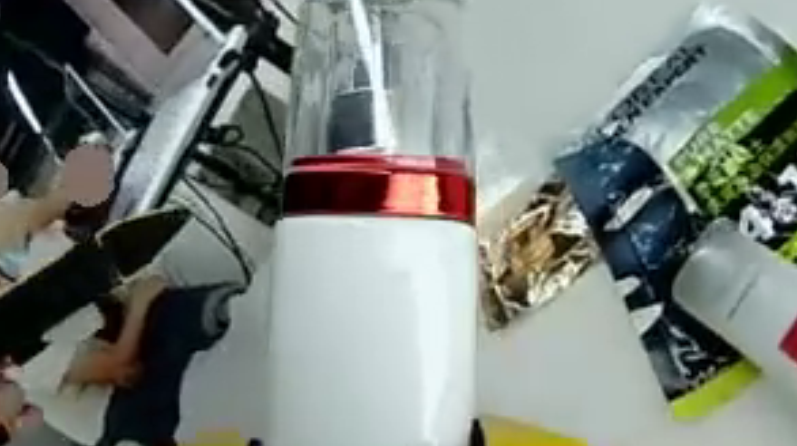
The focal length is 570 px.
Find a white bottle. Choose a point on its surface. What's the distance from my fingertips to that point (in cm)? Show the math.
Where the fingertips would meet: at (412, 407), depth ≈ 12.8 cm
White bottle: at (374, 333), depth ≈ 9.2 cm
Ahead = object depth − fingertip depth = 9.2 − 12.8 = -3.6 cm
Right of the fingertips ≈ -1.0 cm
Down from the fingertips ≈ -2.9 cm
Distance = √(ahead² + right² + down²) = √((-3.6)² + (-1.0)² + (-2.9)²) = 4.7 cm
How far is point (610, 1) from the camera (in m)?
0.302
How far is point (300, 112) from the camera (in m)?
0.107
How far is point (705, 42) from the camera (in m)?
0.219
